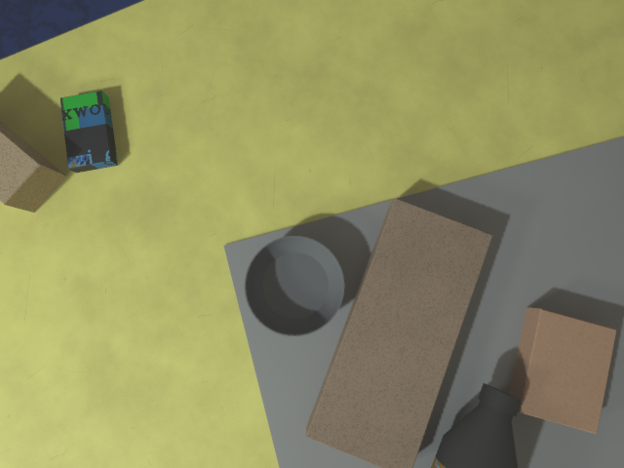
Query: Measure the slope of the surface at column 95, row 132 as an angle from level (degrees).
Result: 0
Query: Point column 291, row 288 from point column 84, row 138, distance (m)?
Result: 0.230
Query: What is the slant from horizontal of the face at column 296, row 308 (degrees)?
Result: 0
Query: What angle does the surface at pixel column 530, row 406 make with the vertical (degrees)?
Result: 90
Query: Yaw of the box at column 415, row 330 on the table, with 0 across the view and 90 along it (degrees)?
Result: 69
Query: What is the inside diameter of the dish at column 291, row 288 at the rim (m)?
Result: 0.081
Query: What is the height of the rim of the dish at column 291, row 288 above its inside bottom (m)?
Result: 0.026
